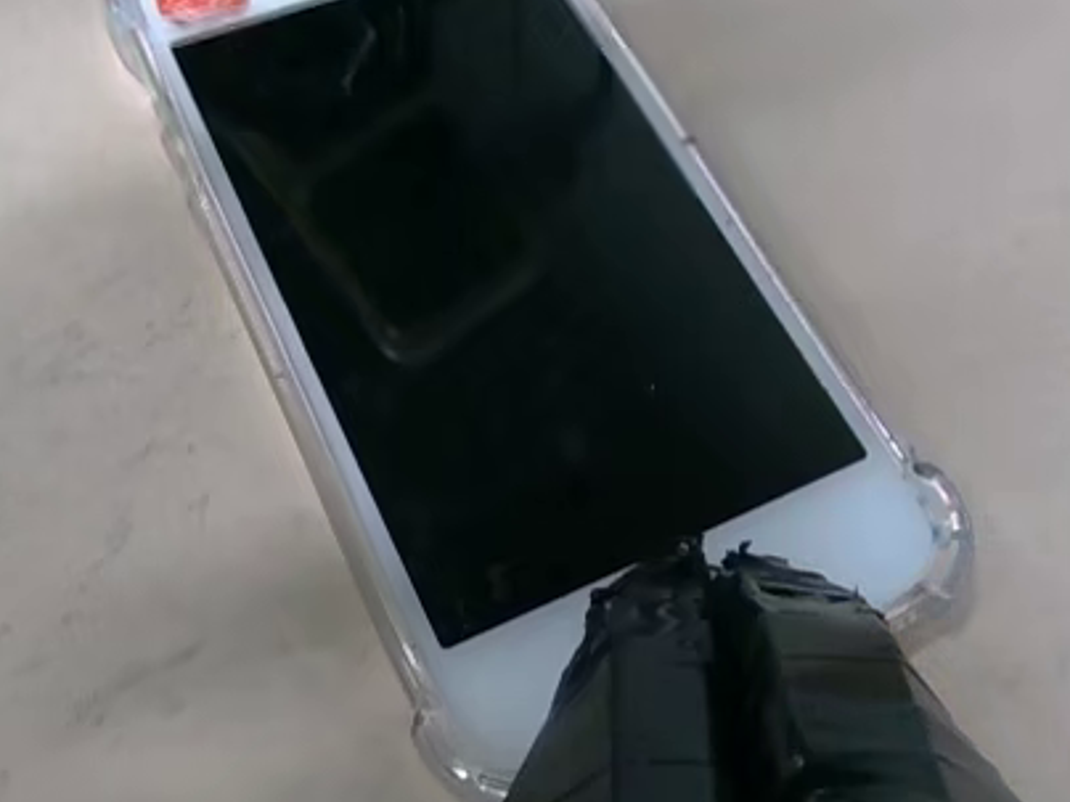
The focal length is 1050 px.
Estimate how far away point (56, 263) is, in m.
0.118
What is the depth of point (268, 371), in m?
0.115
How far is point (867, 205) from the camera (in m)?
0.124
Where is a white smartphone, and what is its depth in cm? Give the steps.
Position in the image: (544, 366)
Endpoints: (280, 393), (725, 196)
Size in the image = sqrt((725 - 280)^2 + (393 - 196)^2) = 487 px
Actual size ≈ 5.7 cm
Depth = focal length * actual size / size in the image = 1050 * 5.7 / 487 = 12.3 cm
